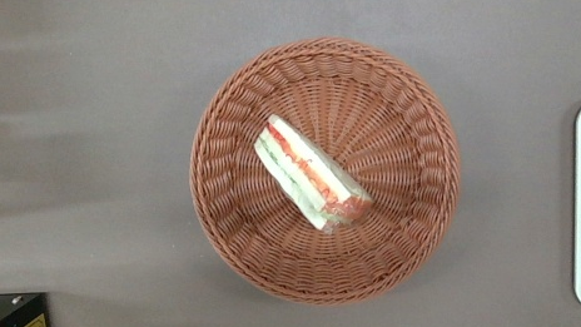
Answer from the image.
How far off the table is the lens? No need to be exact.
58 cm

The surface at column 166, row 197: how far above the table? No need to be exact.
0 cm

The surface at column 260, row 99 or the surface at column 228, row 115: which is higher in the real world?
the surface at column 228, row 115

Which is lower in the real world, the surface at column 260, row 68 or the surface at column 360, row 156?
the surface at column 360, row 156

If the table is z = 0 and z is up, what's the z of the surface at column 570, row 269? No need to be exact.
0 cm

